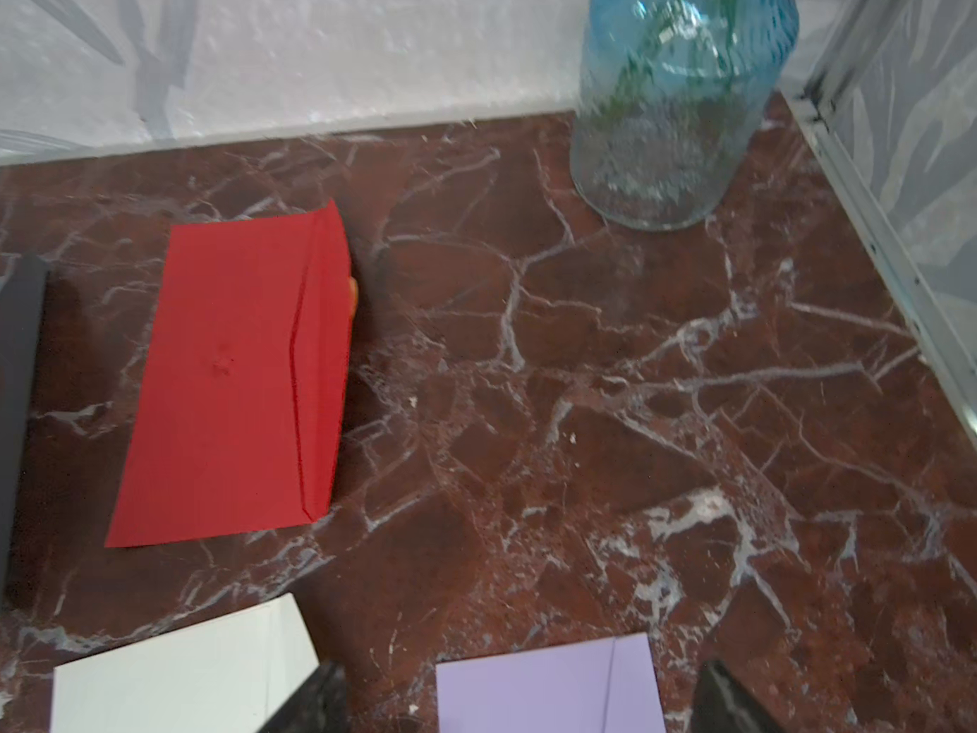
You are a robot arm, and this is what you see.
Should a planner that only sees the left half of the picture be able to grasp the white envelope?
yes

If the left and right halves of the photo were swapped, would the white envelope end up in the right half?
yes

